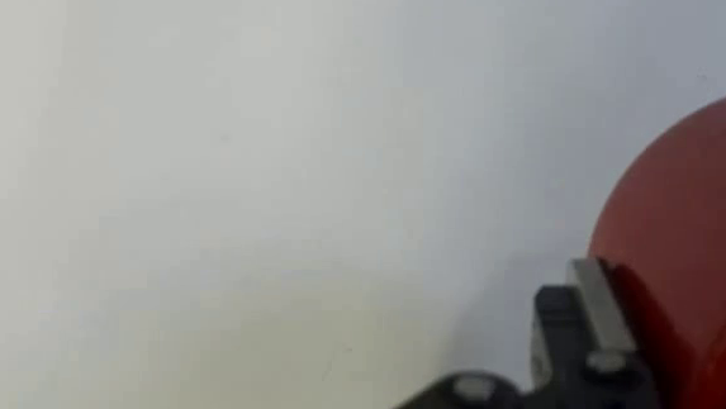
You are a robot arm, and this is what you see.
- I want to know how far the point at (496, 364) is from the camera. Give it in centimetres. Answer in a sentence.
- The distance between the lens and the point at (496, 364) is 31.5 centimetres.
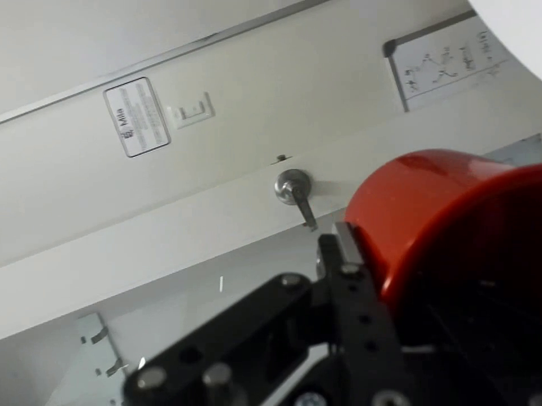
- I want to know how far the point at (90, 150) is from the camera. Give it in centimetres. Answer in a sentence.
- The distance between the lens and the point at (90, 150) is 131.8 centimetres.
